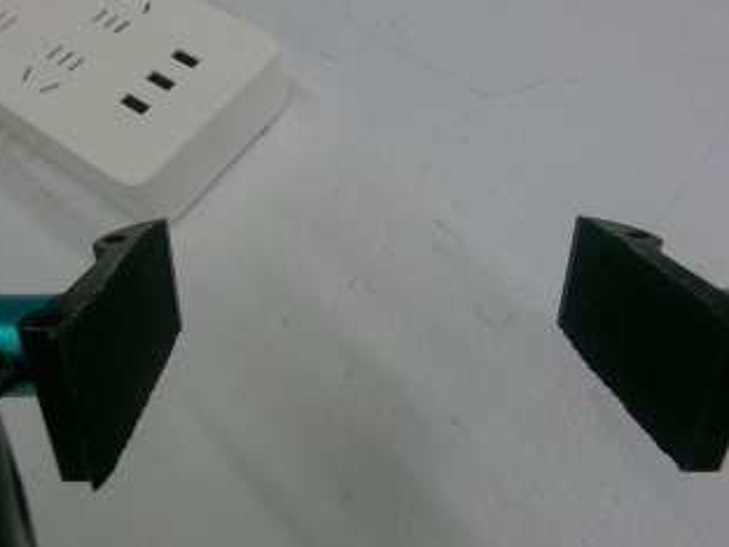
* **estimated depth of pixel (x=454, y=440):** 17 centimetres.
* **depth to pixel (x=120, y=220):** 19 centimetres.
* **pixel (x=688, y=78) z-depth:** 24 centimetres.
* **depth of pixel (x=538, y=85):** 23 centimetres.
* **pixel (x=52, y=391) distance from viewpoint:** 7 centimetres.
